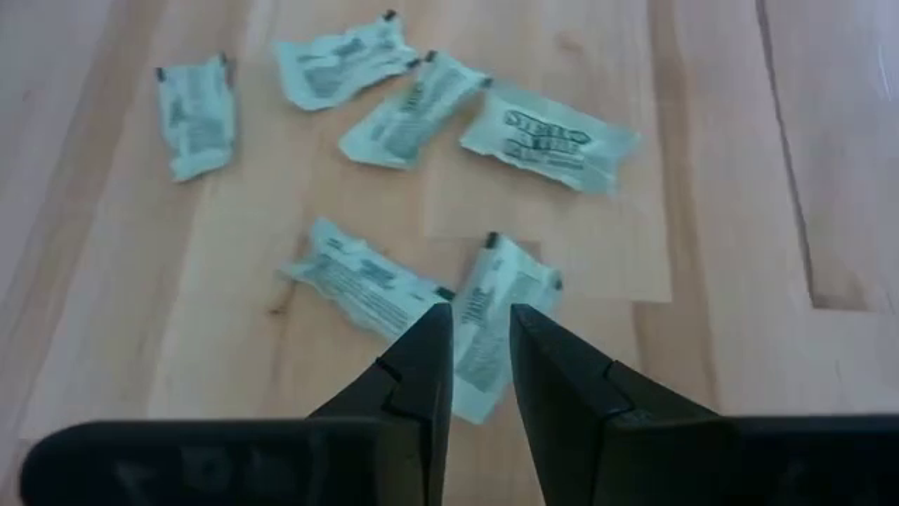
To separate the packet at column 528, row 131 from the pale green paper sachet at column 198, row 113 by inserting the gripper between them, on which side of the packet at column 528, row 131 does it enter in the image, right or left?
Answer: left
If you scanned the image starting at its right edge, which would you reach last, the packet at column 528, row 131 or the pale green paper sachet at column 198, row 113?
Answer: the pale green paper sachet
